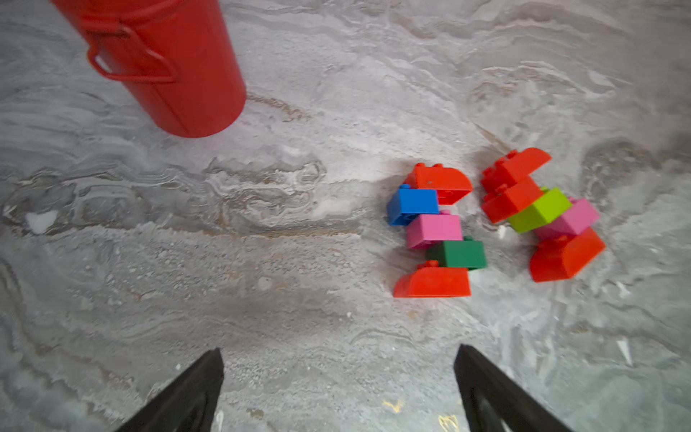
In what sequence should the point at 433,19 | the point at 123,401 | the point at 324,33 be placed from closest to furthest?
the point at 123,401 → the point at 324,33 → the point at 433,19

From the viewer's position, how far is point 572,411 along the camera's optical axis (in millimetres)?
187

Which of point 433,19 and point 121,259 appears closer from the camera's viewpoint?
point 121,259

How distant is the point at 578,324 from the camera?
0.21 metres

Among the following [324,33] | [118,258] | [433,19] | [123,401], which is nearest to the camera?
[123,401]

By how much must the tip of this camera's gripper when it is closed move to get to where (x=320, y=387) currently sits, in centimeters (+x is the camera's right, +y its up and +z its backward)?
(-1.3, -6.1, -7.8)

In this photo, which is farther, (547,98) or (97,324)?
(547,98)

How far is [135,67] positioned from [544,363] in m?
0.36

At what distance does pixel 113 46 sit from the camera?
0.14 meters

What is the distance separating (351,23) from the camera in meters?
0.28

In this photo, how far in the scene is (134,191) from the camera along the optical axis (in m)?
0.20

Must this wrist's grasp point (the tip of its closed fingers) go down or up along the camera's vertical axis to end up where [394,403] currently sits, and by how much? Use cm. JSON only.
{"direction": "down", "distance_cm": 7.3}

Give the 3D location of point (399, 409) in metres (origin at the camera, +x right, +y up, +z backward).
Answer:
(0.043, -0.127, -0.175)

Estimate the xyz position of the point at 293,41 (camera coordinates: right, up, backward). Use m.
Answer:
(-0.051, 0.184, -0.265)

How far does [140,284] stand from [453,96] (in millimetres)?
336

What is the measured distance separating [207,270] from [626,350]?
1.163ft

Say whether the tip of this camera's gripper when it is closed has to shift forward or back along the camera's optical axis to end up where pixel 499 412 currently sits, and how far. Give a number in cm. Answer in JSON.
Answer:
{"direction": "back", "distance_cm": 2.6}

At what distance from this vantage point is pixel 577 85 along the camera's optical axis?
0.29 metres

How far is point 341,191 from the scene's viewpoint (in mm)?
220

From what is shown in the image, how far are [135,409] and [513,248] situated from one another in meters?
0.31

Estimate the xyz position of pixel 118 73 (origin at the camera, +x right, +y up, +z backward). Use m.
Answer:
(-0.146, 0.091, -0.160)

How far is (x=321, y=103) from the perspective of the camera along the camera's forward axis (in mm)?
246

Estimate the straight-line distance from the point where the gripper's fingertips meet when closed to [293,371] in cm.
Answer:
10.0

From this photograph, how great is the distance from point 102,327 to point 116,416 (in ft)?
0.18

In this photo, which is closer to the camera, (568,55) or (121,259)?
(121,259)

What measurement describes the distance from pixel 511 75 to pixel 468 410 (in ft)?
1.12

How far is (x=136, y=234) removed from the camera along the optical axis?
190 mm
